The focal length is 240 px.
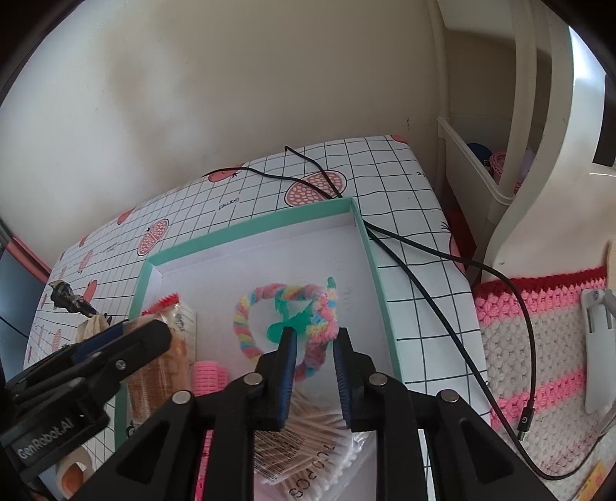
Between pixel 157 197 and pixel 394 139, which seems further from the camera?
pixel 157 197

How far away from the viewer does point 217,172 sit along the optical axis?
1.153 ft

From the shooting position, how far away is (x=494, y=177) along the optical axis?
22.8 cm

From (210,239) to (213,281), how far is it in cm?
4.1

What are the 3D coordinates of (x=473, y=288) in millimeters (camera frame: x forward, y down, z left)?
(146, 14, -120)

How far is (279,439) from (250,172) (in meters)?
0.326

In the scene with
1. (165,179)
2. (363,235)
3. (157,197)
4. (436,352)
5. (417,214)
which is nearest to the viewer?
(436,352)

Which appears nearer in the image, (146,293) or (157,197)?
(146,293)

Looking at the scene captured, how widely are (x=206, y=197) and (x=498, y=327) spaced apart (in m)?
0.376

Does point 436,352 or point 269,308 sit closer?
point 436,352

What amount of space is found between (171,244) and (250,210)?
0.122 meters

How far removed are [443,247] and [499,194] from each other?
9.3 cm

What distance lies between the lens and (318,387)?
0.139m

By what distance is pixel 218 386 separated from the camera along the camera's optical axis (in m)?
0.136

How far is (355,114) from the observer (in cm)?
32.4

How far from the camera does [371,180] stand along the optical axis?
238 millimetres

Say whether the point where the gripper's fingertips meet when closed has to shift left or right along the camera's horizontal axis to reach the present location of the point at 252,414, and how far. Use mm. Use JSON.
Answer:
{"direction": "left", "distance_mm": 20}

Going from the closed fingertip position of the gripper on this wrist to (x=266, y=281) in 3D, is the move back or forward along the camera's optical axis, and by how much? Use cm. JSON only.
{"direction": "forward", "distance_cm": 6.6}

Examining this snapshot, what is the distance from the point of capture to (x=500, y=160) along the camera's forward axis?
0.736ft

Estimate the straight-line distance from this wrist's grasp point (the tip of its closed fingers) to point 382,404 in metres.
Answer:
0.067

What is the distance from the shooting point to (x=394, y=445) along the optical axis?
0.047 meters

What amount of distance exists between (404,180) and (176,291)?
0.880 ft

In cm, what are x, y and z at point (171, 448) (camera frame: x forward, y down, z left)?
(4.1, 4.8, 3.8)

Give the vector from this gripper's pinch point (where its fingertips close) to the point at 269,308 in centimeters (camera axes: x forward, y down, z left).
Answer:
(5.1, -0.7, 3.4)

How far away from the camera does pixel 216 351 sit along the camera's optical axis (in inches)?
6.69

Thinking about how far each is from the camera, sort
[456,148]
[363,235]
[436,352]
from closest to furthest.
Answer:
[436,352]
[363,235]
[456,148]

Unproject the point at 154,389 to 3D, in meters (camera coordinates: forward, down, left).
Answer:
(0.119, 0.081, 0.107)
